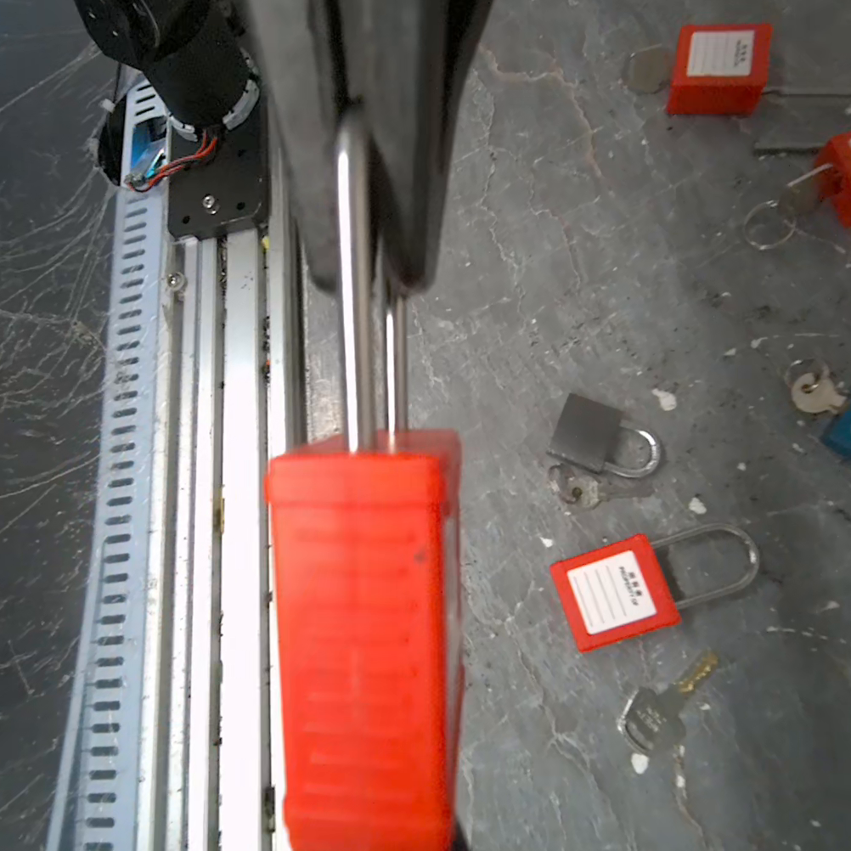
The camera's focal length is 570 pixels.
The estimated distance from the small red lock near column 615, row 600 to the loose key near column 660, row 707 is 49 mm.
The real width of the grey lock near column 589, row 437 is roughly 33 mm.
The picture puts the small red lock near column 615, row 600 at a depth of 253 mm.
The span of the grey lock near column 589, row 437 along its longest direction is 52 mm.
